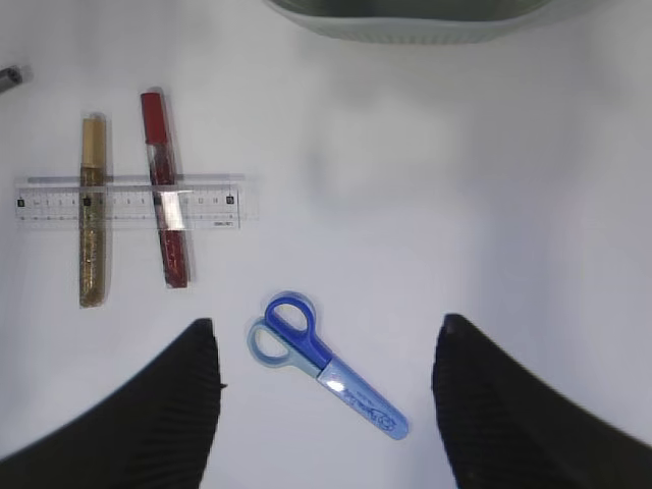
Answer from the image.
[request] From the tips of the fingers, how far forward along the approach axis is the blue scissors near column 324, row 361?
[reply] The forward offset of the blue scissors near column 324, row 361 from the gripper's fingertips along the gripper's pointing direction is 16.4 cm.
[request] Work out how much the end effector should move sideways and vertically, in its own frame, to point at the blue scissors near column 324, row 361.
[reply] To line the gripper up with the blue scissors near column 324, row 361 in its own frame, it should move 0.3 cm to the right and 14.5 cm down.
